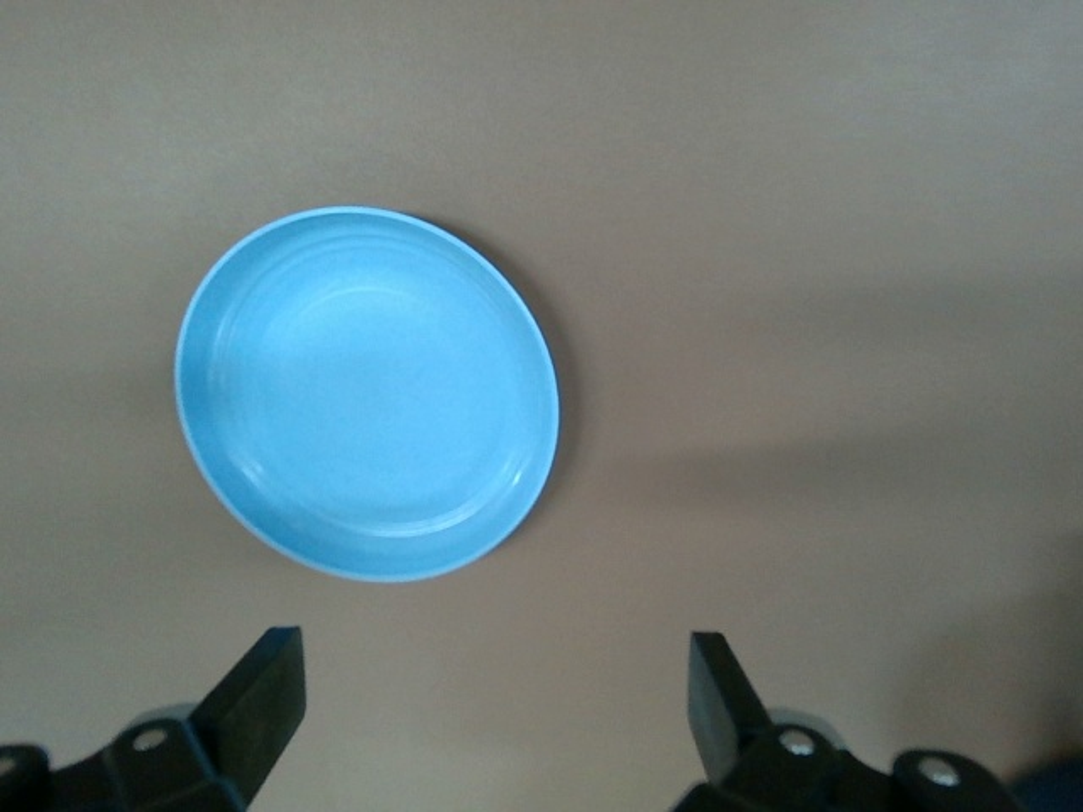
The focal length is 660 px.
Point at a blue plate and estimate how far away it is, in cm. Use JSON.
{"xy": [366, 381], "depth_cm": 34.9}
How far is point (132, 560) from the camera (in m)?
0.401
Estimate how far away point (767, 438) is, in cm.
35.0
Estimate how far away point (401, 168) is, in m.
0.321
